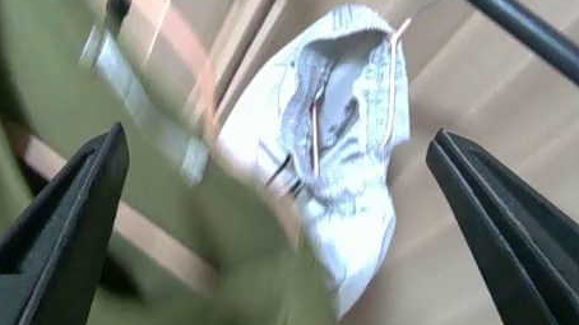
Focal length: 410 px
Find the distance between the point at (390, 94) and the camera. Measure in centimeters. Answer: 40.0 cm
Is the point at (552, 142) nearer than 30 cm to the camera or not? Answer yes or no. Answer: no
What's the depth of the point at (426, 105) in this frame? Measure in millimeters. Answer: 614 mm
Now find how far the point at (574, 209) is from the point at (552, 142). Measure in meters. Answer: 0.100 m
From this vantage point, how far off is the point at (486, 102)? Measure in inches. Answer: 22.5 in
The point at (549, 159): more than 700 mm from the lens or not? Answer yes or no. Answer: no
